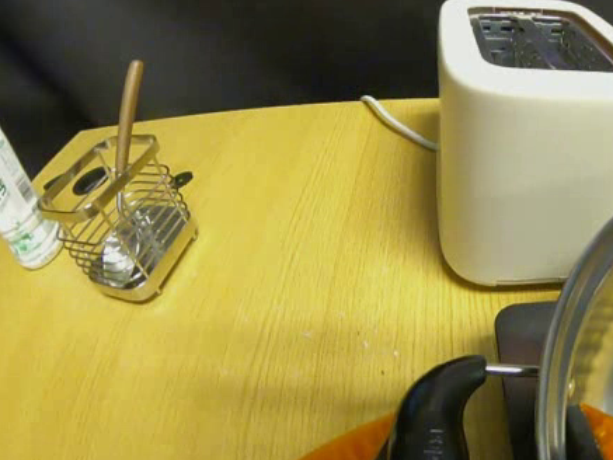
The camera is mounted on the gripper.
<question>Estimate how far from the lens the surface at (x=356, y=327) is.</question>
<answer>around 11.6 in</answer>
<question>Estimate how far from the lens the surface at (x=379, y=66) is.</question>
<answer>around 23.8 in</answer>
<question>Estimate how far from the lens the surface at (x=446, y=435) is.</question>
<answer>around 4.5 in</answer>
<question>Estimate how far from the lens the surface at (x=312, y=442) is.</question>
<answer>around 9.5 in</answer>
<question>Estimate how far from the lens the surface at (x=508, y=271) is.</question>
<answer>around 10.4 in</answer>
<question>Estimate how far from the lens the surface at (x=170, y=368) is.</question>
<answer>around 12.1 in</answer>
